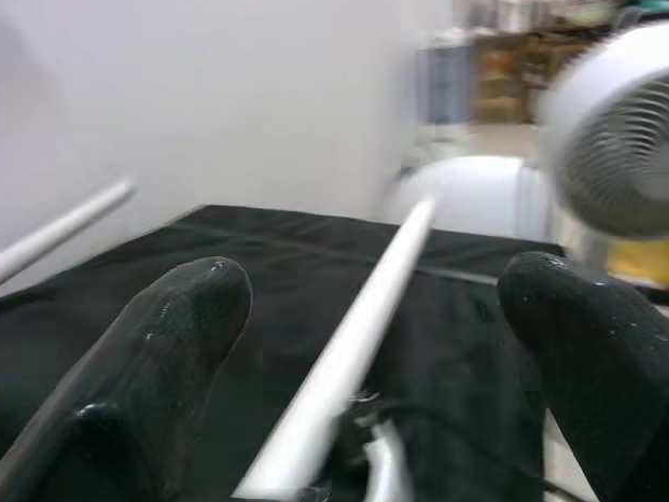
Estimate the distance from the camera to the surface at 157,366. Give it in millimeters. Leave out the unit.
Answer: 64
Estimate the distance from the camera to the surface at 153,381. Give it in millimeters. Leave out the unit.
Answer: 63
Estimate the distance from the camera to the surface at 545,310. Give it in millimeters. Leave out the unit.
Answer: 84
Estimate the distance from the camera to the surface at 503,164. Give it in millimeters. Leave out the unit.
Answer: 846
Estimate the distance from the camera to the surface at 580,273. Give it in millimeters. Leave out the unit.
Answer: 82
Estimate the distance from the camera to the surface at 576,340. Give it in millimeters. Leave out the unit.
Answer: 76
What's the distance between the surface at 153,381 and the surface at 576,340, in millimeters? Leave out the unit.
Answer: 70
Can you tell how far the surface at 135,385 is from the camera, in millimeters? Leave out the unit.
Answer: 60
